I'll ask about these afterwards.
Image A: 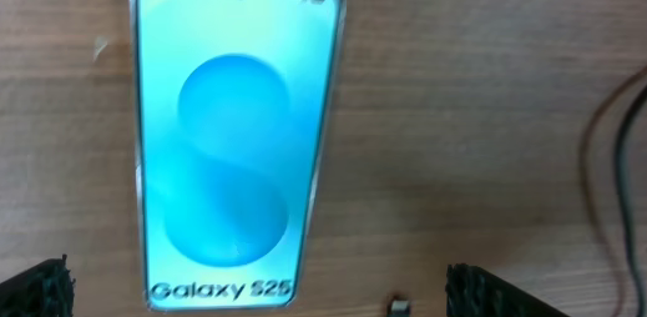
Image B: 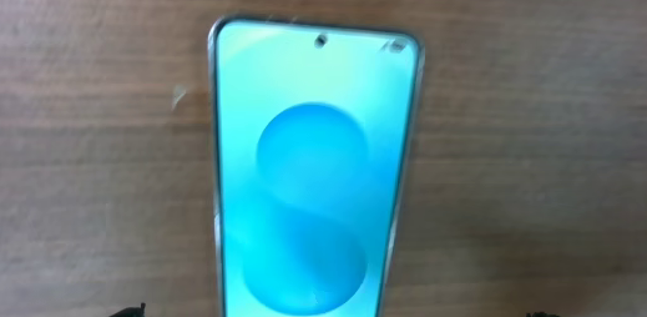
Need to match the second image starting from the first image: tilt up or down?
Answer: up
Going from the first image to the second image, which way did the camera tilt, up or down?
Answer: up
